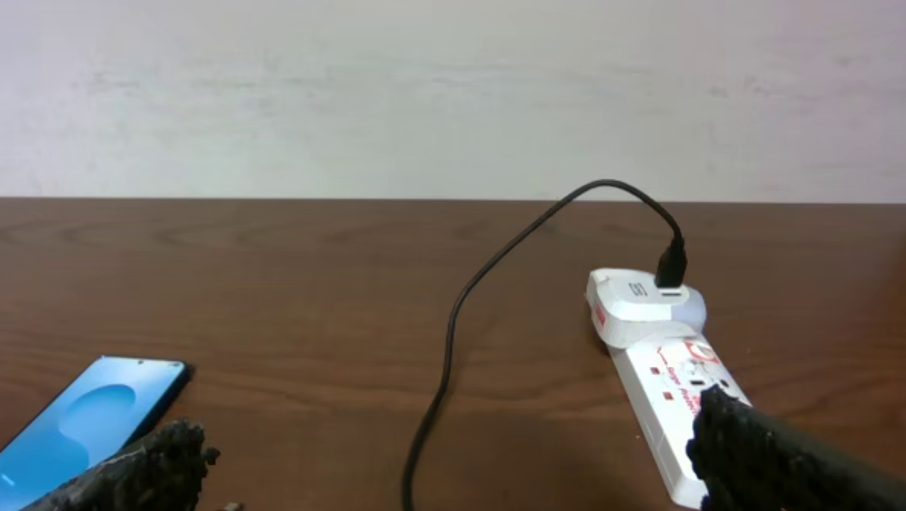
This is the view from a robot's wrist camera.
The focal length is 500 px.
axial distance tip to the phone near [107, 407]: 0.178 m
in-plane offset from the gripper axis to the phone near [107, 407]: 0.207 m to the left, then 0.138 m down
